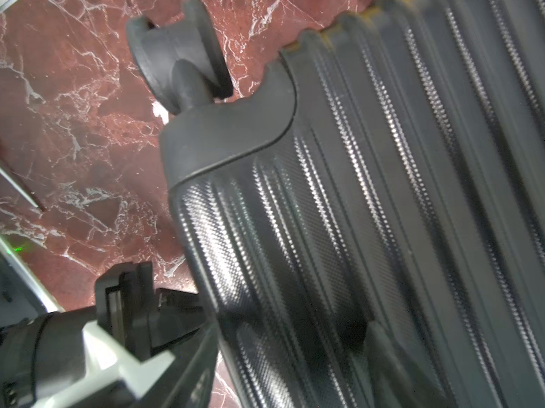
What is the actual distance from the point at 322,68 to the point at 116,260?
1.117 feet

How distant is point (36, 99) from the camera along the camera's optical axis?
1.087 feet

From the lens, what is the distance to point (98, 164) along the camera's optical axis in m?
0.327

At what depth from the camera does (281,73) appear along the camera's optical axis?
89 millimetres

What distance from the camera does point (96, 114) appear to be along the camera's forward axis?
0.328 metres

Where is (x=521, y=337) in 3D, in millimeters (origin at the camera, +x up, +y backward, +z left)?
(-48, -84, -97)

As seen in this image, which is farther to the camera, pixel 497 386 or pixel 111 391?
pixel 111 391

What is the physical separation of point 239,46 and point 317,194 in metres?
0.317

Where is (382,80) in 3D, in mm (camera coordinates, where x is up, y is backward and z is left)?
(49, -95, -47)

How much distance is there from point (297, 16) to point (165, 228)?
327 millimetres

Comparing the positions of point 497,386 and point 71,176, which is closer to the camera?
point 497,386

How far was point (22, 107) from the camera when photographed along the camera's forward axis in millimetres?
331

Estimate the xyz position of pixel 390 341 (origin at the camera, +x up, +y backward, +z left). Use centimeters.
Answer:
(-4.0, -7.0, -3.7)

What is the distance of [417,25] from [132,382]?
7.55 inches

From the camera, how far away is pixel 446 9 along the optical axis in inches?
3.80

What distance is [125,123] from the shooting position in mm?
327

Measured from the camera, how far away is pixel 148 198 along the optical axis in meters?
0.323

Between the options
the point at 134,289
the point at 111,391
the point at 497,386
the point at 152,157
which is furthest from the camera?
the point at 152,157

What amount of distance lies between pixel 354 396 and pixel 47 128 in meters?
0.436

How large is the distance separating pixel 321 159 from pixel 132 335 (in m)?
0.168

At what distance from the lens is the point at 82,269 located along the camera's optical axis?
1.061 ft

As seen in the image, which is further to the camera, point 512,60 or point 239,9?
point 239,9

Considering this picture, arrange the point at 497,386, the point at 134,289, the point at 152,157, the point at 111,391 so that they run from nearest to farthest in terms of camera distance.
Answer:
1. the point at 497,386
2. the point at 111,391
3. the point at 134,289
4. the point at 152,157
